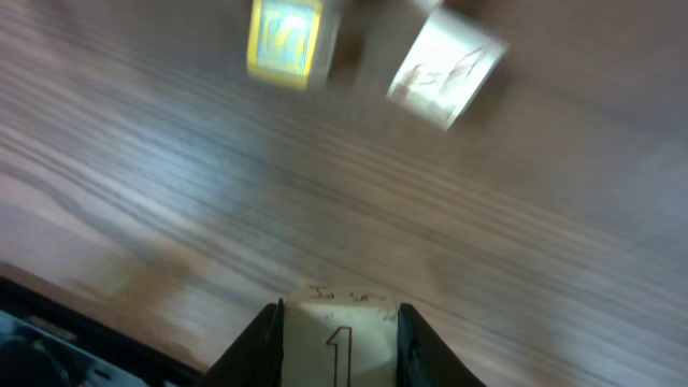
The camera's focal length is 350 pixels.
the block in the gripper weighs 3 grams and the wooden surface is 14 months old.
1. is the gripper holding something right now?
yes, it has a pale block between its fingers.
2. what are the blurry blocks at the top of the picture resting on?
a brown wood-grain surface
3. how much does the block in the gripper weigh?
3 grams
4. Work out whether the point at (673, 277) or the point at (339, 346) is the more distant one. Reply in plain English.
Looks like the point at (673, 277).
5. Depth-wise, how much farther is the point at (380, 105) than the point at (338, 309)? Reply in plain English.
8.9cm, approximately.
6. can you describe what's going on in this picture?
a black gripper at the bottom is holding a pale block with a number 1 on it above a brown wood-grain surface. a yellow-edged block and a whitish block sit blurred near the top, and part of a dark object shows in the bottom left corner.
